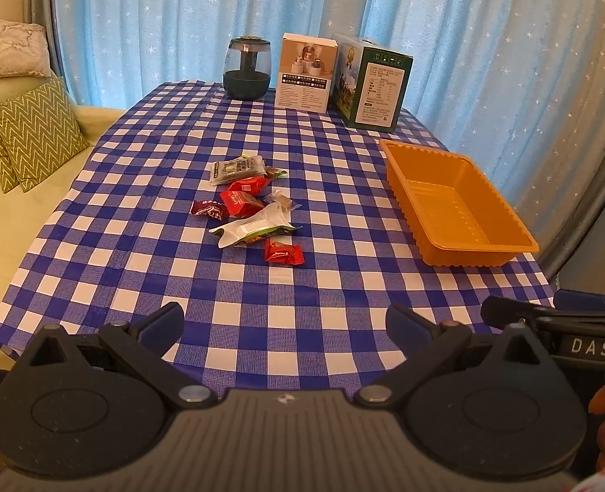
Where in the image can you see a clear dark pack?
[235, 169]

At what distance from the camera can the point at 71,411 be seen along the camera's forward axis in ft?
0.14

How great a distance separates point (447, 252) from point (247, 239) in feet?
0.83

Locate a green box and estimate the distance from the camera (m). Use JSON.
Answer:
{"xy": [369, 86], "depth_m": 0.630}

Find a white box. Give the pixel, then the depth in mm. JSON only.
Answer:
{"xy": [305, 73], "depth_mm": 674}

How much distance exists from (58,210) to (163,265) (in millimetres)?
214

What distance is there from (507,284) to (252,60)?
76.9 centimetres

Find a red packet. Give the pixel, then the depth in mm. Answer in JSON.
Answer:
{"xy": [283, 252], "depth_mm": 362}

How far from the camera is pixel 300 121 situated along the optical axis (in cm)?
68.3

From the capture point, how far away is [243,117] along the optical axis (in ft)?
2.14

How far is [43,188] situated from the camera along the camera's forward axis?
0.85m

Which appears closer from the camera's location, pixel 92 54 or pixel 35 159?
pixel 35 159

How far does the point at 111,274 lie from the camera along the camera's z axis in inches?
12.21

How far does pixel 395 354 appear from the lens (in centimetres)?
30.5

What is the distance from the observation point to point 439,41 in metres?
0.80

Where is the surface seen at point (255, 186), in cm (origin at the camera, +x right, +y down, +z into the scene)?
(-6.7, -8.4, 43.1)

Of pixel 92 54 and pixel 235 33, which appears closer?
pixel 235 33

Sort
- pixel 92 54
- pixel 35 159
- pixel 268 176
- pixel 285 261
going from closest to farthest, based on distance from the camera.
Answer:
pixel 285 261 < pixel 268 176 < pixel 35 159 < pixel 92 54

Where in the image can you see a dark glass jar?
[247, 68]

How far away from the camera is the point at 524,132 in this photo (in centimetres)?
89.8

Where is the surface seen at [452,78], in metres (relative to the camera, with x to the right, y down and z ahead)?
(0.528, -0.569, 0.864)

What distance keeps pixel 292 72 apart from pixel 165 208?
1.608ft

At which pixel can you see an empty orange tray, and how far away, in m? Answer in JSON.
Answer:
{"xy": [454, 200], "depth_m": 0.551}
